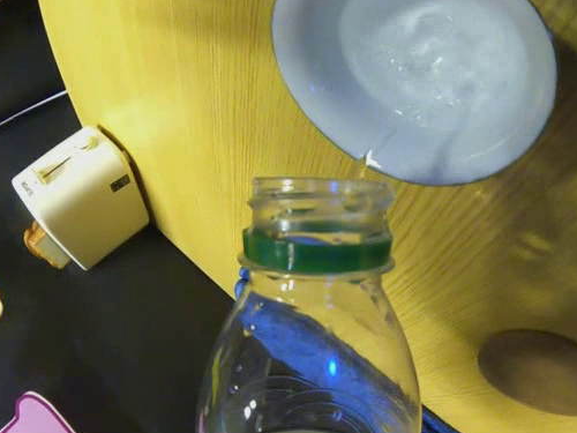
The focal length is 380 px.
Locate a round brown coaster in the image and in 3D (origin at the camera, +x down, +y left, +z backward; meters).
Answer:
(545,371), at (0.113, -0.179, -0.192)

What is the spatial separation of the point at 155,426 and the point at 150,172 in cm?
36.0

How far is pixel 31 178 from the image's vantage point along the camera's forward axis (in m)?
0.417

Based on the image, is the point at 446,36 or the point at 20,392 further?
the point at 20,392

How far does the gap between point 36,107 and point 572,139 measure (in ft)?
3.175

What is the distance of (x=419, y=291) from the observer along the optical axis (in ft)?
0.806

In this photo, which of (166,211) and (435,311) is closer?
(435,311)

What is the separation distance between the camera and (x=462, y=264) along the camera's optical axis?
0.203 metres

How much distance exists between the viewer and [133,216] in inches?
21.67

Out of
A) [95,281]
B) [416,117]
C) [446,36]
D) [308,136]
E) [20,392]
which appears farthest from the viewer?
[95,281]

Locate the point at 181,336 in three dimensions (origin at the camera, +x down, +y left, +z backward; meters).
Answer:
(0.183, 0.151, -0.478)

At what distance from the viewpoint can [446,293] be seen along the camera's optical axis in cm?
22.7

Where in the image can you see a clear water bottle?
[305, 402]

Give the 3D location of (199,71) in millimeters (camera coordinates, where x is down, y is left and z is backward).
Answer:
(-124, 66, -251)

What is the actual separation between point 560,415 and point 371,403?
0.267 metres

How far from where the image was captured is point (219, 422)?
0.074 m

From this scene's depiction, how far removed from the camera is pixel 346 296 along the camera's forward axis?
0.076 metres

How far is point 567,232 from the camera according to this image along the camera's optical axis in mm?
141

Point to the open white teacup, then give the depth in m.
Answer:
[414,61], 0.107 m

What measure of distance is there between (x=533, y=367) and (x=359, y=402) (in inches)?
8.44
